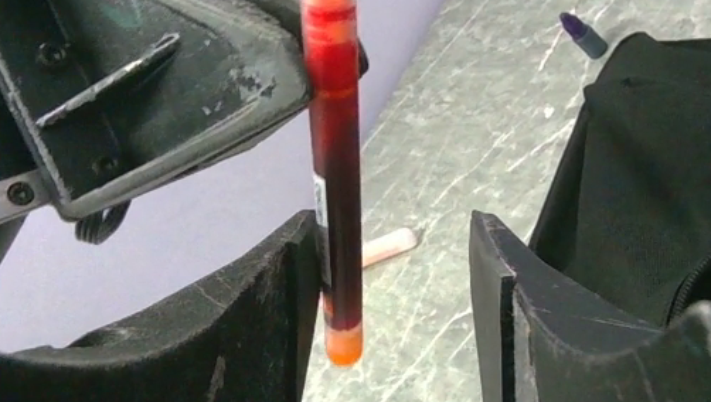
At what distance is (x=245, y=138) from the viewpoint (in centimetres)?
12.8

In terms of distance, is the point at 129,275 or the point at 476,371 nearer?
the point at 476,371

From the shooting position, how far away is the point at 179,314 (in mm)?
90

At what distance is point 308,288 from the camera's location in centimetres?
13.3

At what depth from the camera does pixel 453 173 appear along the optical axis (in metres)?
0.658

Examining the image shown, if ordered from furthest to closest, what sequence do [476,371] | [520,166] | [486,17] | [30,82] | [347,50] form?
[486,17]
[520,166]
[476,371]
[30,82]
[347,50]

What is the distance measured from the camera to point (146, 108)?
0.149 meters

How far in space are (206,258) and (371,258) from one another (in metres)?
0.245

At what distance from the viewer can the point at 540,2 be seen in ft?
2.216

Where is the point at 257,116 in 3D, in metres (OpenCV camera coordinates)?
(-0.019, -0.017, 0.121)

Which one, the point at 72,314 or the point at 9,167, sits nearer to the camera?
the point at 9,167

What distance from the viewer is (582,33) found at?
0.539 meters

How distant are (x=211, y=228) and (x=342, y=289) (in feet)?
2.289

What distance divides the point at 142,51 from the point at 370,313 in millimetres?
547

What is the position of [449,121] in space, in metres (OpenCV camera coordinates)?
(0.112, -0.094, 0.711)

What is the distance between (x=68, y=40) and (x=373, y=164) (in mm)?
658

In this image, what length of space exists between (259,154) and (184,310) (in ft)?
2.448

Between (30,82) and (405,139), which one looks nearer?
(30,82)

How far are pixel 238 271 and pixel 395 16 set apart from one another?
0.815m

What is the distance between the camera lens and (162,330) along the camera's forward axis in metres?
0.083

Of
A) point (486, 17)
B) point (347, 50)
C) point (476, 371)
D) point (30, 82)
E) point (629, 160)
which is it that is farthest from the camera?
point (486, 17)

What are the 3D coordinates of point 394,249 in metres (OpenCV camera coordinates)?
(0.044, 0.052, 0.673)

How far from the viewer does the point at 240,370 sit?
86mm
